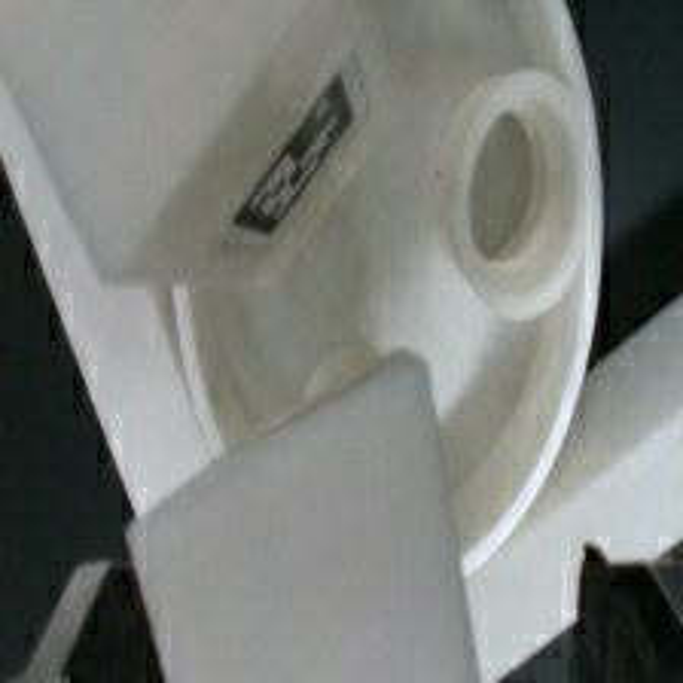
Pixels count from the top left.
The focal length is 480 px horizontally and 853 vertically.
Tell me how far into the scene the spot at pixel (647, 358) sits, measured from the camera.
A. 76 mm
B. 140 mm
B
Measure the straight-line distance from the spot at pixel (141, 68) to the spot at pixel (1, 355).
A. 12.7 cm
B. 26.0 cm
A
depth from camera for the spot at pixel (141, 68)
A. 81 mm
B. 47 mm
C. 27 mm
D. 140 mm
B
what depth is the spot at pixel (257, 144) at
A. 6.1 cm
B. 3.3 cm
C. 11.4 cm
A
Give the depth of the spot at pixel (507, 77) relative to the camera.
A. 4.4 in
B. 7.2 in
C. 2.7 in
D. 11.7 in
A
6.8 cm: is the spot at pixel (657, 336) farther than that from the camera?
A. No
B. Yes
B
